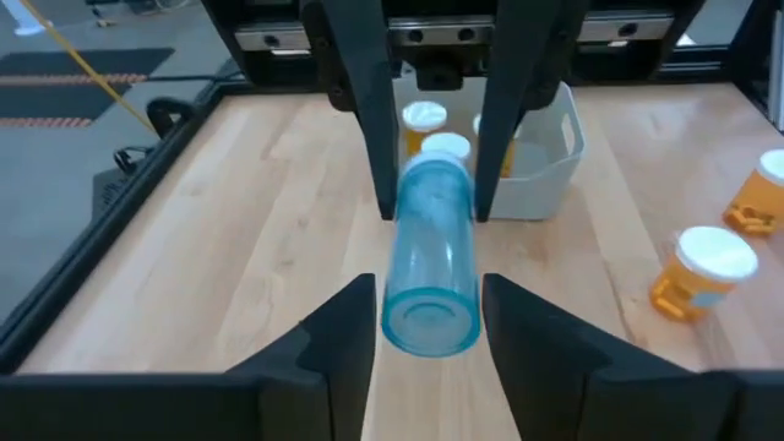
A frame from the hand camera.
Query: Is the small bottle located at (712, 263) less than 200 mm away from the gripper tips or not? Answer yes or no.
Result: no
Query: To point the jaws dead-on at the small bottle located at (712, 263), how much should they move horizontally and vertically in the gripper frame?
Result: right by 200 mm, down by 58 mm
